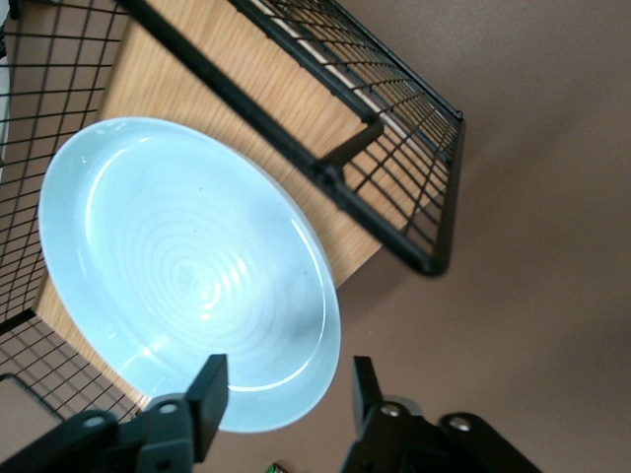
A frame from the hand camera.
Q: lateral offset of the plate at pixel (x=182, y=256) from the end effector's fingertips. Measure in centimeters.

It's 5.7 centimeters to the left.

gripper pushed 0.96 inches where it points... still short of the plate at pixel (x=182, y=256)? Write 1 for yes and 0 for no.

1

